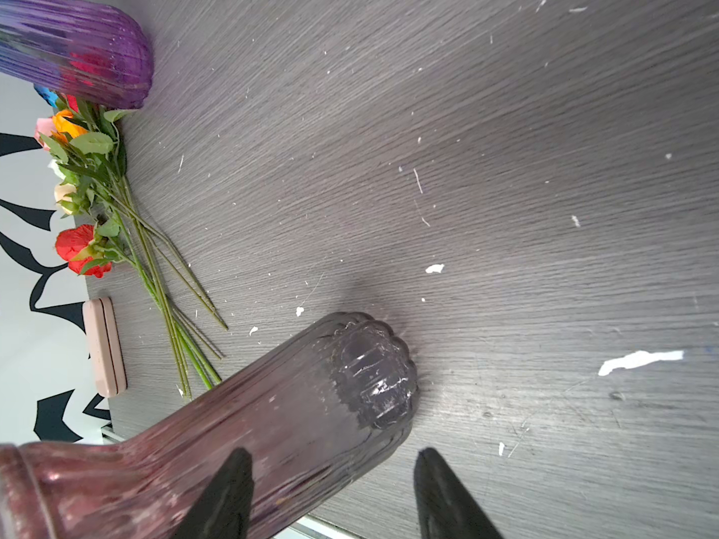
[INFO] pixel of the empty maroon vase: (239, 419)
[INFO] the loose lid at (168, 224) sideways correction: no loose lid in this image
